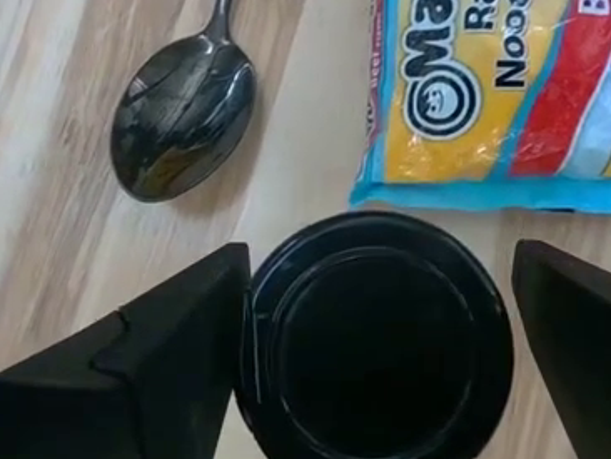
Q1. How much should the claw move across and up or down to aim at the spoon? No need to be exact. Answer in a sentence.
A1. Depth aside, aligning with the spoon needs a move of 2 inches left and 1 inch up.

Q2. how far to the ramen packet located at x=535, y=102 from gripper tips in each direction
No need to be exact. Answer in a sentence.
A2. Reaching the ramen packet means the fingers travel 2 inches right, 1 inch up and 2 inches forward.

